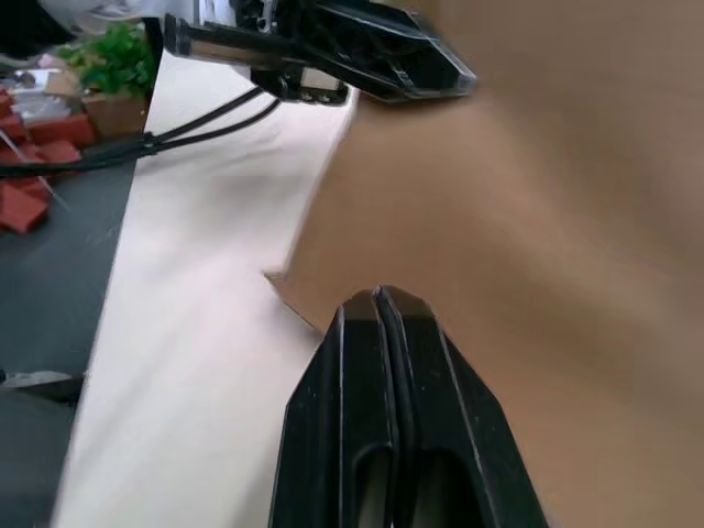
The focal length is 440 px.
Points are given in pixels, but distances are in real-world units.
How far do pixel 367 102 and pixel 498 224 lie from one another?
2.64 inches

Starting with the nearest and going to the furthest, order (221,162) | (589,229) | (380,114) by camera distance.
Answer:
1. (589,229)
2. (380,114)
3. (221,162)

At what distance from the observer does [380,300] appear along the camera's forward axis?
0.082m

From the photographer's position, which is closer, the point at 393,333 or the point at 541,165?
the point at 393,333

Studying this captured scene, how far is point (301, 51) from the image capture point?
154mm

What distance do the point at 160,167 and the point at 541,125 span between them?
23.7 centimetres

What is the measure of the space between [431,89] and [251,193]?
0.504 ft

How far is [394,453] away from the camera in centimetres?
5.6

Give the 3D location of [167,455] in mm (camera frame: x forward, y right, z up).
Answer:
(147, -61, -66)

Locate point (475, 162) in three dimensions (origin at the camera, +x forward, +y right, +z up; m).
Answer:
(0.115, 0.034, 0.026)

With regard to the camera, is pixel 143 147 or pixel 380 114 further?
pixel 143 147

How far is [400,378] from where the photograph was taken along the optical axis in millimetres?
63

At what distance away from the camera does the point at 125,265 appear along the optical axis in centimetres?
21.2

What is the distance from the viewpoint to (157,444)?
0.150 meters

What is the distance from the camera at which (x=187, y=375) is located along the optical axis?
16.9 cm

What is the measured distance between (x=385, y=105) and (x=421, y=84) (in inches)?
0.60

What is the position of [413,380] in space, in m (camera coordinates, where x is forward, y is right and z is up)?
(0.062, 0.009, -0.017)

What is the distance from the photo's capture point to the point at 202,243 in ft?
0.737

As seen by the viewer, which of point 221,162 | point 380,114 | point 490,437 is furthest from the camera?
point 221,162

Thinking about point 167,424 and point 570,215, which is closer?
point 570,215

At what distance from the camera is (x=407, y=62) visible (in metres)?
0.132

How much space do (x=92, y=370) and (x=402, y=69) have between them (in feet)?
0.524

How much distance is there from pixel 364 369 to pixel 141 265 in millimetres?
181
